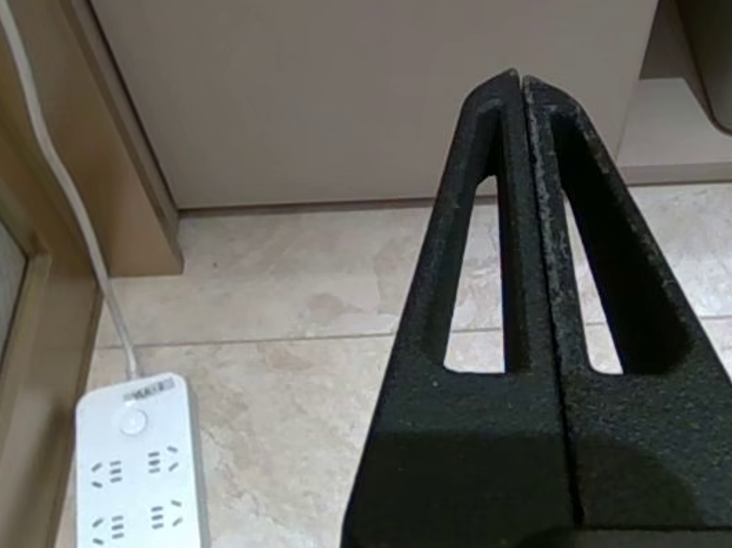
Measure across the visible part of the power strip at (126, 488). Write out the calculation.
True size ≈ 9.5 cm
Opposite edges: (77, 488), (200, 488)
Size in pixels = 200 - 77 = 123 px
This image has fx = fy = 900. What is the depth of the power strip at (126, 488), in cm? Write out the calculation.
Distance = focal length * true size / size in pixels = 900 * 9.5 / 123 = 69.5 cm
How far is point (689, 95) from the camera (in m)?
0.896
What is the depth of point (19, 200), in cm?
64.3
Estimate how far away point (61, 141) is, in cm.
65.8
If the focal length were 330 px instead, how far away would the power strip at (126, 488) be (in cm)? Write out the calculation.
Distance = focal length * true size / size in pixels = 330 * 9.5 / 123 = 25.5 cm
